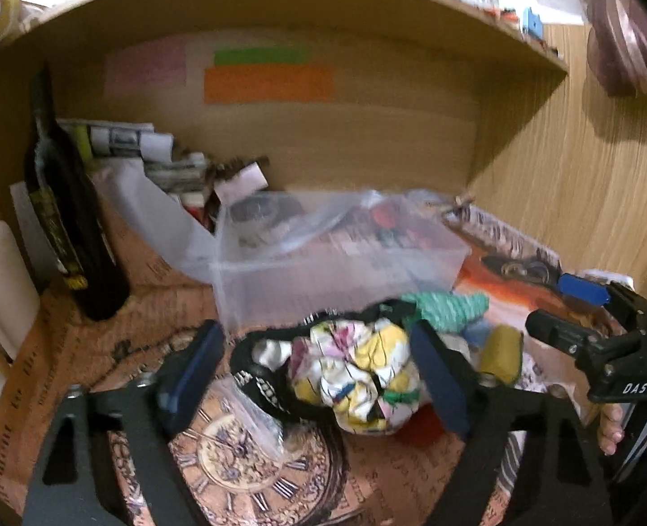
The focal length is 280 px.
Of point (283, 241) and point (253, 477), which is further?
point (283, 241)

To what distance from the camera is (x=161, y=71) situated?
0.288m

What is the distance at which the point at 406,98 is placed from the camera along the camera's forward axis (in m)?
0.406

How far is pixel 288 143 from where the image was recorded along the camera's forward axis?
1.351ft

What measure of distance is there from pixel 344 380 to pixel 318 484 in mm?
74

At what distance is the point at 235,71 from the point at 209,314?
34.5cm

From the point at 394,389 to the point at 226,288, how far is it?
0.475ft

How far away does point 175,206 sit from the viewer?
0.977 ft

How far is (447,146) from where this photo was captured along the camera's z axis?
0.473 metres

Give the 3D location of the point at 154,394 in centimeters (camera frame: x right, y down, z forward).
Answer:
(-5.0, 4.0, 6.4)

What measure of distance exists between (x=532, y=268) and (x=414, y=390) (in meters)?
0.380

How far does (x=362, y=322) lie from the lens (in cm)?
18.6

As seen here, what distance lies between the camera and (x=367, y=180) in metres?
0.481

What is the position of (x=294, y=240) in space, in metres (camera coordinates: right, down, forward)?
(-0.041, -0.031, 0.385)

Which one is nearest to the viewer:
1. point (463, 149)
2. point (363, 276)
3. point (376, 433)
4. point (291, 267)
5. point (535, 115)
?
point (376, 433)

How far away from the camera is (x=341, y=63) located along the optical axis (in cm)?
35.2

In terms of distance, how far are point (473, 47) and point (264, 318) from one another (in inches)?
18.87

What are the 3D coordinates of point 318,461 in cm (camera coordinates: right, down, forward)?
(-0.2, 12.9, 14.6)

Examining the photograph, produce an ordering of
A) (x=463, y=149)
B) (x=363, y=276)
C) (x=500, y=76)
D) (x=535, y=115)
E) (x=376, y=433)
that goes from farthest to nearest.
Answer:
1. (x=463, y=149)
2. (x=500, y=76)
3. (x=535, y=115)
4. (x=363, y=276)
5. (x=376, y=433)

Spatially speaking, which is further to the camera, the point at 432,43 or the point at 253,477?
the point at 432,43

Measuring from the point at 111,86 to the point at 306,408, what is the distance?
0.498 meters

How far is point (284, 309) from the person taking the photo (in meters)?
0.245

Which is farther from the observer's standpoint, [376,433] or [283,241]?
[283,241]
